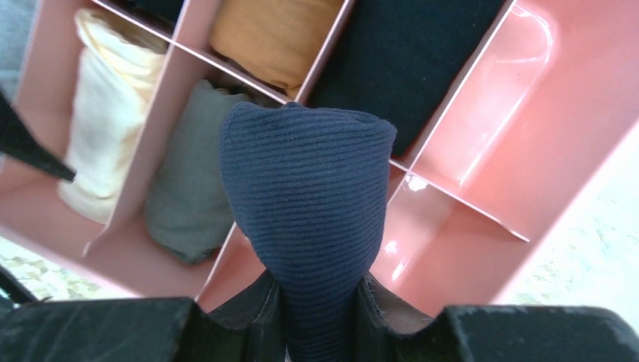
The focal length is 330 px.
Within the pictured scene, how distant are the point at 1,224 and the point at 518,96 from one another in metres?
0.287

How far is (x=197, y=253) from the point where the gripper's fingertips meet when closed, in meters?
0.074

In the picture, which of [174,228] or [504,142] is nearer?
[174,228]

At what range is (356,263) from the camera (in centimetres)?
10.2

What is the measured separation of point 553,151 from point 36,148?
0.720 ft

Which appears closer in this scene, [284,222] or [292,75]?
[284,222]

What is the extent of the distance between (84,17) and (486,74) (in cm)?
21.6

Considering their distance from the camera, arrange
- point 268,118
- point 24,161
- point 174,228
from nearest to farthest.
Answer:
point 268,118 → point 24,161 → point 174,228

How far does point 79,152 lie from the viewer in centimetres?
17.3

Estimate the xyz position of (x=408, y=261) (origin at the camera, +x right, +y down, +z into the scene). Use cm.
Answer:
(6.0, 5.4, 23.4)

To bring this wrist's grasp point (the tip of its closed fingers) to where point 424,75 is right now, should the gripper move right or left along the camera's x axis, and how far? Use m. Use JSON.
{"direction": "right", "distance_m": 0.044}

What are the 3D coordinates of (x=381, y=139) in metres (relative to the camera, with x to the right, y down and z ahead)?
(0.017, -0.014, 0.101)

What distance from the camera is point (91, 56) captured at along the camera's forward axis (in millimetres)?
154

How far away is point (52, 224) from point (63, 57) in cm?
8.5

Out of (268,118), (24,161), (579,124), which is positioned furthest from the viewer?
(579,124)

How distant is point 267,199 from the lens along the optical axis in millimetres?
94

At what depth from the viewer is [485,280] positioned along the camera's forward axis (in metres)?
0.154

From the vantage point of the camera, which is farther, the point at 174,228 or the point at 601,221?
the point at 601,221

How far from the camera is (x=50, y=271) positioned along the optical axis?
26.0cm

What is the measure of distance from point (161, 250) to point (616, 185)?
28.3cm

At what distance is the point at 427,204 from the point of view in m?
0.222

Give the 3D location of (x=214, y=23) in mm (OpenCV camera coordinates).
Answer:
(-53, -77, 156)

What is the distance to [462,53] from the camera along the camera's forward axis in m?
0.135

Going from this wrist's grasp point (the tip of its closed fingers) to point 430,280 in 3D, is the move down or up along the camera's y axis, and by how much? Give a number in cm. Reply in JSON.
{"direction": "down", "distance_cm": 2.3}

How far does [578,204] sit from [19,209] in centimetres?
26.1

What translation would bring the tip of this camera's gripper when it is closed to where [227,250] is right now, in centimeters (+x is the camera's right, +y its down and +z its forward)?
(-5.0, -0.1, 3.0)

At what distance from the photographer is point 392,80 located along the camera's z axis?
137 millimetres
